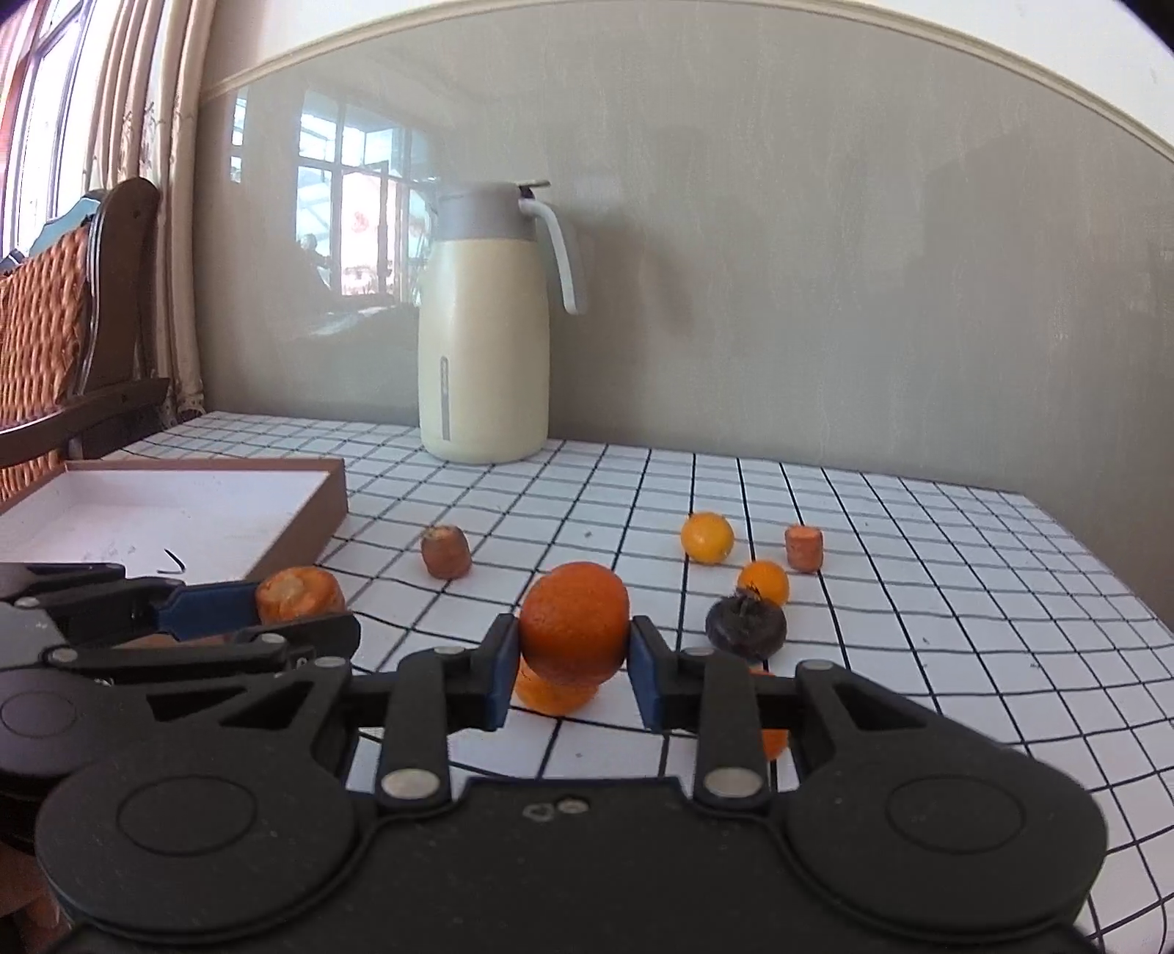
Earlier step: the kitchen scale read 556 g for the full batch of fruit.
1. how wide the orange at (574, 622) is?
2.8 centimetres.
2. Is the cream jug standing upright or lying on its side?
Standing upright
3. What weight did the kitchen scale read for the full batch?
556 g
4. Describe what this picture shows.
A black gripper holds an orange fruit above a white table with a black grid pattern, where other small fruits and pieces, a shallow tray and a cream jug also sit.
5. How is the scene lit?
It is lit by daylight, with bright windows showing at the left and reflected in the wall.
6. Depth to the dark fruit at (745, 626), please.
25.8 centimetres.
